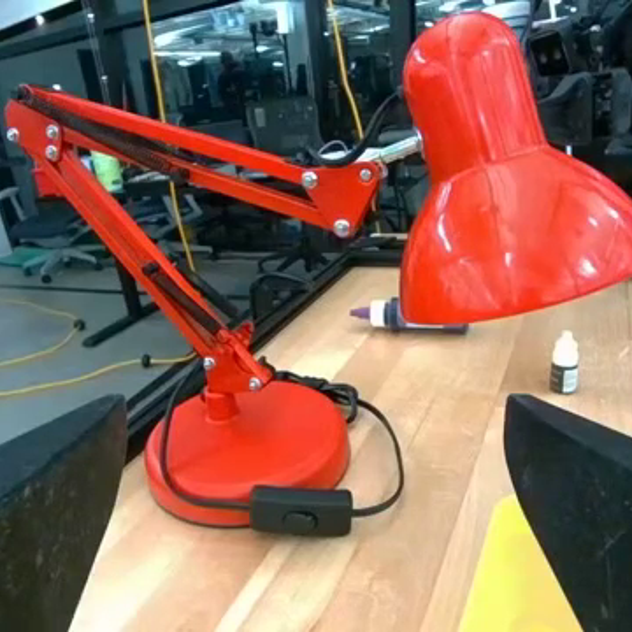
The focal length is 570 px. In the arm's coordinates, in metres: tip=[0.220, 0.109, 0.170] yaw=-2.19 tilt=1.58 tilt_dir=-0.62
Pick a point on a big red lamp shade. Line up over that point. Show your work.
Big red lamp shade: pixel (531, 236)
Spot straight below the gripper: below the image
Offset right in the image: about 0.100 m
Offset up in the image: about 0.142 m
Image right, in the arm's axes = (cos(yaw), sin(yaw)) = (cos(-2.19), sin(-2.19)) = (-0.580, -0.814)
Image up, in the arm's axes = (-sin(yaw), cos(yaw)) = (0.814, -0.580)
Move = offset right * image right + offset up * image up = 0.100 * (-0.580, -0.814) + 0.142 * (0.814, -0.580) = (0.058, -0.164) m
Target = tip + move = (0.220, 0.109) + (0.058, -0.164) = (0.278, -0.055) m
Distance to move = sqrt(0.058^2 + (-0.164)^2) = 0.174 m
Lined up before moving (within 0.02 m)? 0.174 >= 0.02, so no
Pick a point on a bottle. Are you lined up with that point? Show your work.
Bottle: pixel (566, 351)
Spot straight below the gripper: below the image
Offset right in the image: about 0.200 m
Offset up in the image: about 0.305 m
Image right, in the arm's axes = (cos(yaw), sin(yaw)) = (cos(-2.19), sin(-2.19)) = (-0.580, -0.814)
Image up, in the arm's axes = (-sin(yaw), cos(yaw)) = (0.814, -0.580)
Move = offset right * image right + offset up * image up = 0.200 * (-0.580, -0.814) + 0.305 * (0.814, -0.580) = (0.132, -0.340) m
Target = tip + move = (0.220, 0.109) + (0.132, -0.340) = (0.352, -0.231) m
Distance to move = sqrt(0.132^2 + (-0.340)^2) = 0.365 m
Lined up (within 0.02 m)? 0.365 >= 0.02, so no
